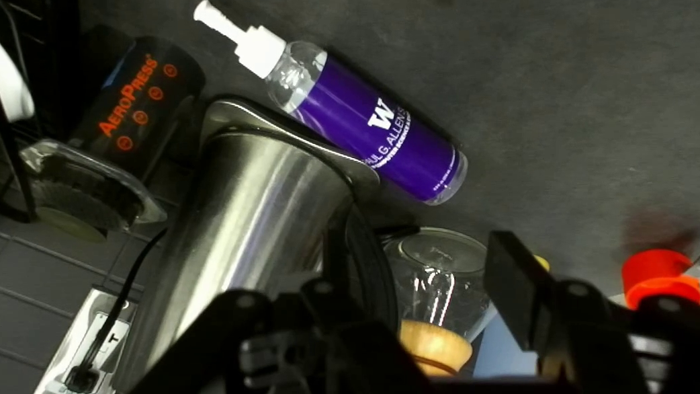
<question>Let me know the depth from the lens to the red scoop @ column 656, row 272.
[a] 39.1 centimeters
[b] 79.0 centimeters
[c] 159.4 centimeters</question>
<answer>a</answer>
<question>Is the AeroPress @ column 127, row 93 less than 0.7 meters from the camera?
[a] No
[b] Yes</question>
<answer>b</answer>
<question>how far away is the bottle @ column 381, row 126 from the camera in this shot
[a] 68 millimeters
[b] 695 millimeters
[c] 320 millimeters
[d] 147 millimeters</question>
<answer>c</answer>
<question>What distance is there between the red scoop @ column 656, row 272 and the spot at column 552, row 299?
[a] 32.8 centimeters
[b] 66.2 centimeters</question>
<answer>a</answer>
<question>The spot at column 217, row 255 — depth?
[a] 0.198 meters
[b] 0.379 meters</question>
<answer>b</answer>
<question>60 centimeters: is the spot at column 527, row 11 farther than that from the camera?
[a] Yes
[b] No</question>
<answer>b</answer>
